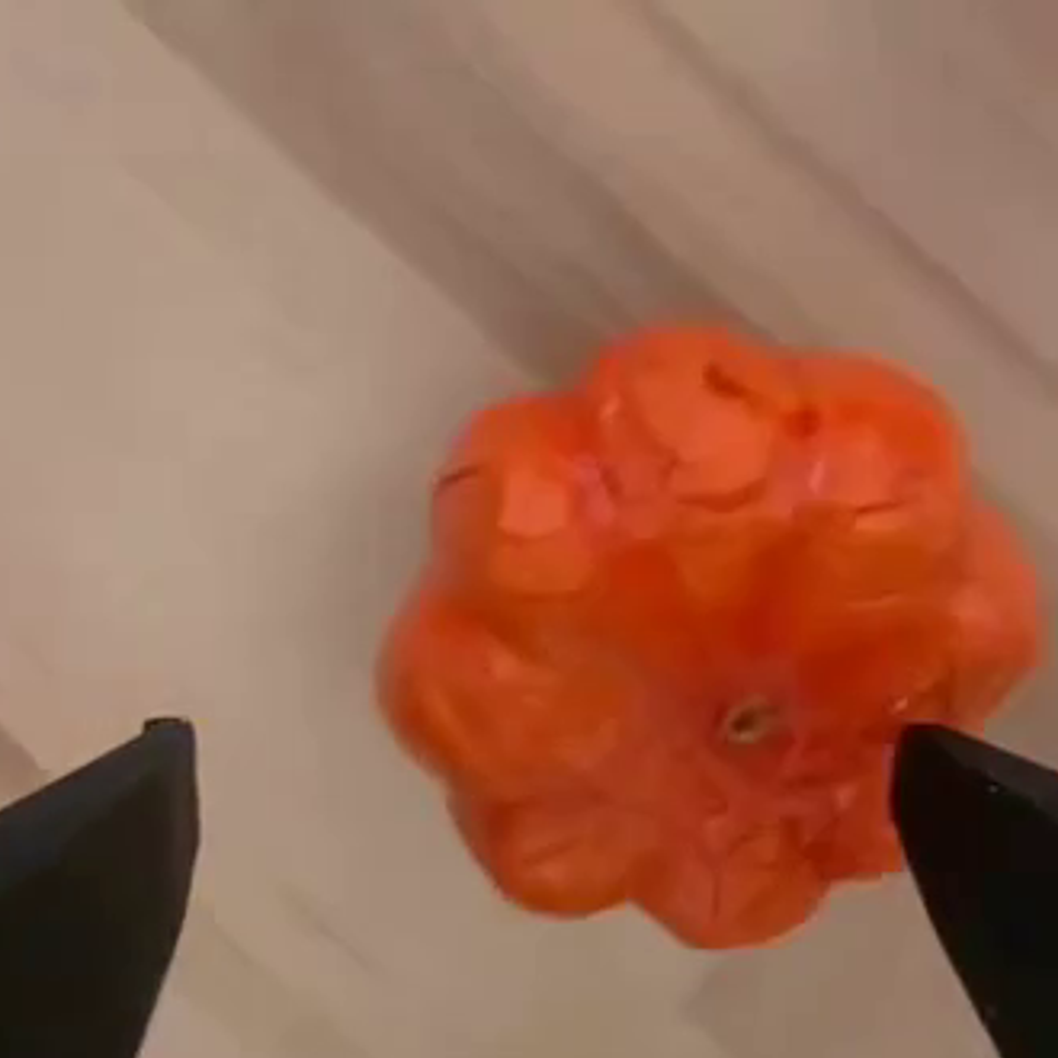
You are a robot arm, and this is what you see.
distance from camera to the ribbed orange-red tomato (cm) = 11.3
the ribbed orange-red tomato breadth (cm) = 6.5
